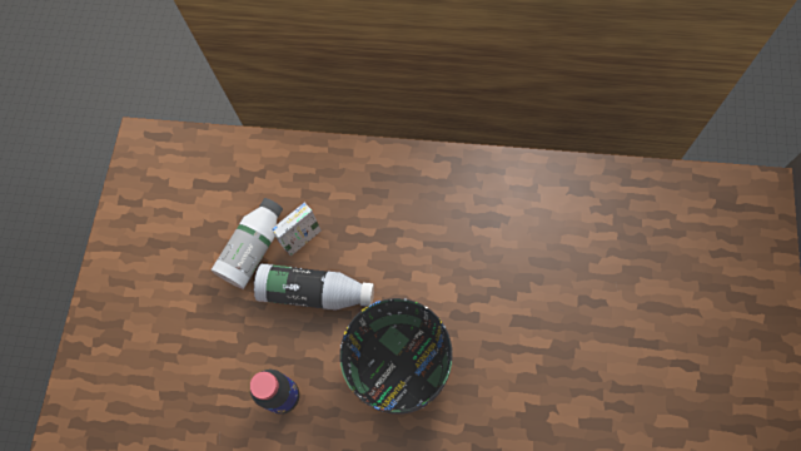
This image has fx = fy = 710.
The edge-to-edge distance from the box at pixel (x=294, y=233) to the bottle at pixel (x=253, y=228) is 0.012 m.
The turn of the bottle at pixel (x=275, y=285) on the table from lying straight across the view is 8 degrees.
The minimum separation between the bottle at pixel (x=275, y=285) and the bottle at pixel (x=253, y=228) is 0.009 m.
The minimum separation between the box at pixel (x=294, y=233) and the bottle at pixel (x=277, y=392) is 0.164 m.
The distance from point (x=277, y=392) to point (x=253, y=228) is 0.227 m.
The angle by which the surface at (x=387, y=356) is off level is 0 degrees.
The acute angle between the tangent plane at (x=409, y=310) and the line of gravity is 4 degrees.
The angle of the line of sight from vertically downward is 20 degrees.
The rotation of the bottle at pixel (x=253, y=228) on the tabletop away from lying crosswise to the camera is 63 degrees.
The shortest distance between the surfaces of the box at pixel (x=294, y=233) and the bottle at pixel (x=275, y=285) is 0.022 m.
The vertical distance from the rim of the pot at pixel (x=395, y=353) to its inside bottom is 0.092 m.
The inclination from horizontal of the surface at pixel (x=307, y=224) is 90 degrees.
